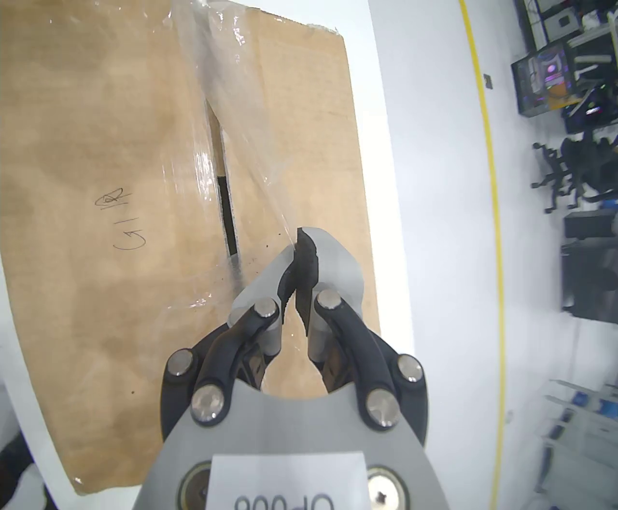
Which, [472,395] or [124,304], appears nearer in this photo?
[124,304]

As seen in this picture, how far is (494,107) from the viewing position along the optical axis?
5.421ft

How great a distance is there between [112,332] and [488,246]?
2.21m

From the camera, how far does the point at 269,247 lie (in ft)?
0.54

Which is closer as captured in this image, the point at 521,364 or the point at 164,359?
the point at 164,359

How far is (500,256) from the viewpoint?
5.767 ft

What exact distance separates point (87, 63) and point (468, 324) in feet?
7.01

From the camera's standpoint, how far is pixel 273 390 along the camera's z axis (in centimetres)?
16.9

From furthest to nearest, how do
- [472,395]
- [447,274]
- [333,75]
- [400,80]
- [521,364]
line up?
1. [521,364]
2. [472,395]
3. [447,274]
4. [400,80]
5. [333,75]

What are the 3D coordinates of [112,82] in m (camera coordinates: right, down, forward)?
(-0.106, -0.098, 0.125)

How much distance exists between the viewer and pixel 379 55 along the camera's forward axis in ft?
3.86

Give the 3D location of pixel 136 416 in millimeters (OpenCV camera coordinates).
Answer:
(-97, 101, 137)

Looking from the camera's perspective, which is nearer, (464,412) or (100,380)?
(100,380)

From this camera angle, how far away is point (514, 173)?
181.0 centimetres

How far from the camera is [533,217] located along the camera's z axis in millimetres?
1996

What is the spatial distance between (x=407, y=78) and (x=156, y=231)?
5.484 feet

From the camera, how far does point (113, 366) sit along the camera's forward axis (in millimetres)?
133

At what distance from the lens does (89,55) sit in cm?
11.9

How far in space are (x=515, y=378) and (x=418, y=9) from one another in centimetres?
314.7

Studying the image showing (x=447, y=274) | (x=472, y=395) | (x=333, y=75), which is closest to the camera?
(x=333, y=75)

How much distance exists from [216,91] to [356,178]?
0.12m

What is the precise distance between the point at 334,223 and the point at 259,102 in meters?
0.11

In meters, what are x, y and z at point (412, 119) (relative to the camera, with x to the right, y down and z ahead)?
(0.682, -0.767, 1.289)
